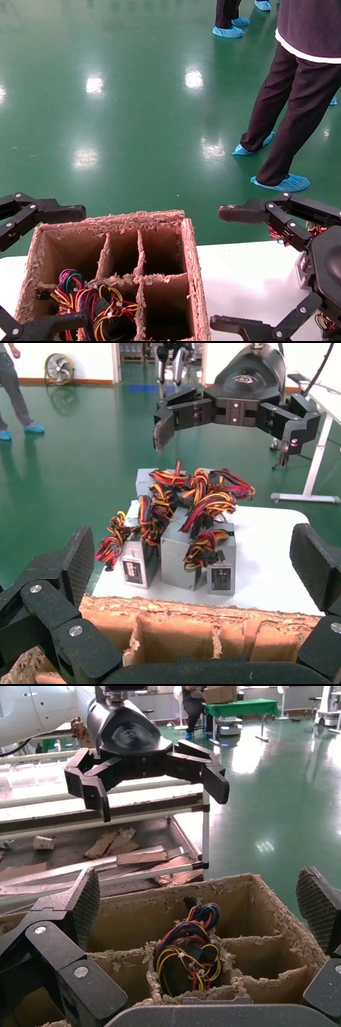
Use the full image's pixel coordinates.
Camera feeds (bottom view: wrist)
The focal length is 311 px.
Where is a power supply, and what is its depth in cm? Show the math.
Pixel: (189, 952)
Edges: (153, 952), (218, 947)
Apparent span = √((218 − 153)² + (952 − 947)²) = 65 px
True span ≈ 8.4 cm
Depth = focal length × true span ÷ apparent span = 311 × 8.4 ÷ 65 = 40.2 cm
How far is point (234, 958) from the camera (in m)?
0.415
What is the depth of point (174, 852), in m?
1.564
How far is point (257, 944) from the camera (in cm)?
40.9
